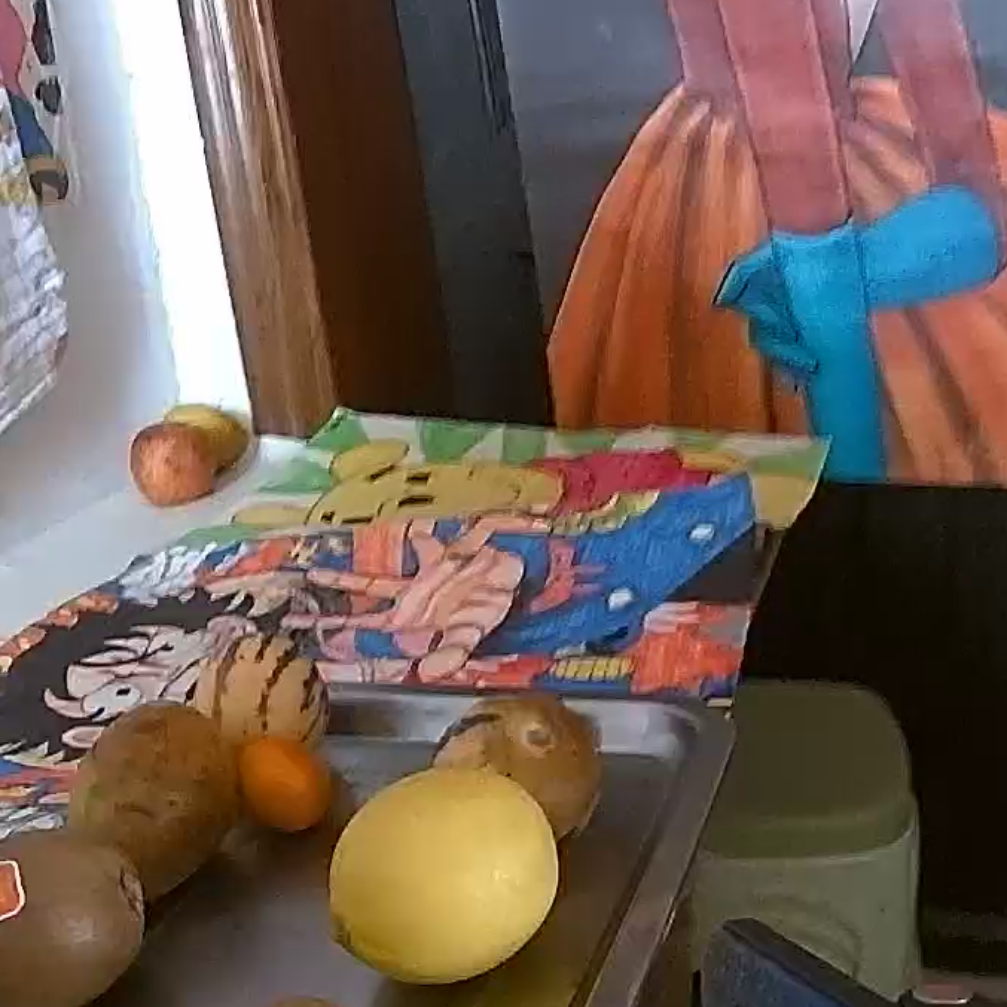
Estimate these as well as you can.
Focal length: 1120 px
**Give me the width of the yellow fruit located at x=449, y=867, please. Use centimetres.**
About 5.6cm.

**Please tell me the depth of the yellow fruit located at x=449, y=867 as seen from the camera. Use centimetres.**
25.9cm, roughly.

